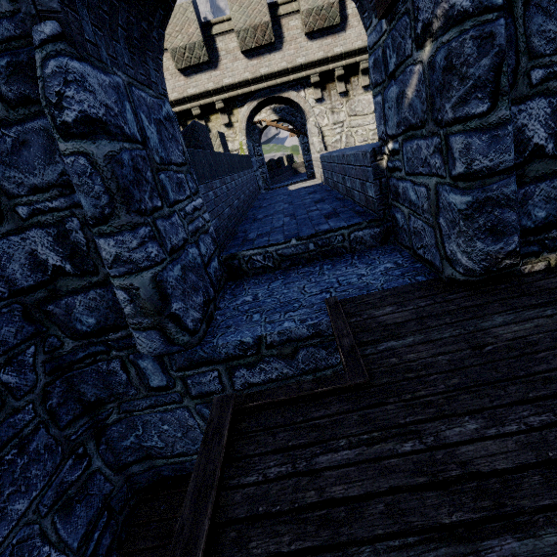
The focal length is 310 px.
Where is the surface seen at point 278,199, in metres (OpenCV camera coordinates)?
(0.04, -2.63, 10.49)

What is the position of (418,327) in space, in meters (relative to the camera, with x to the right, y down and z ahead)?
(1.26, 0.44, 2.74)

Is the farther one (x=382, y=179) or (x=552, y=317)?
(x=382, y=179)

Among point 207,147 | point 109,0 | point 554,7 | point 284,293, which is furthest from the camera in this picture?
point 207,147

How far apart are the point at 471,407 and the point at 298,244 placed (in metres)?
3.52

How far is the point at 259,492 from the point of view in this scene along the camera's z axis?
5.75 feet

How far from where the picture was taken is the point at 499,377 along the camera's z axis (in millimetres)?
2013

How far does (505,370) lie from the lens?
6.72 feet

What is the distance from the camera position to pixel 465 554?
126 cm

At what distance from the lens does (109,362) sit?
358 centimetres

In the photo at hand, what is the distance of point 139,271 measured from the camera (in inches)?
115

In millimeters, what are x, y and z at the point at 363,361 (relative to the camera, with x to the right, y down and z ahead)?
(697, 677, 2533)

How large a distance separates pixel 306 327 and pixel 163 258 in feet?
5.33

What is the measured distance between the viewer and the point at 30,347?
3256mm

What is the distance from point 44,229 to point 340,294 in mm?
3138

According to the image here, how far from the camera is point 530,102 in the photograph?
258 cm

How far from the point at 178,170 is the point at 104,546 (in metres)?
4.51

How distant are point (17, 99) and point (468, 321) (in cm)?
422

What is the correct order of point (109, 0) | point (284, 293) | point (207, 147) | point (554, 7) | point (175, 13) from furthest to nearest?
point (175, 13) → point (207, 147) → point (284, 293) → point (109, 0) → point (554, 7)

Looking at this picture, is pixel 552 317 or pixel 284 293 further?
pixel 284 293

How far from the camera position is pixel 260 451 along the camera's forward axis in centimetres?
200

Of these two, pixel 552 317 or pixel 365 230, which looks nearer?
pixel 552 317

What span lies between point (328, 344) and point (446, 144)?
7.42 feet
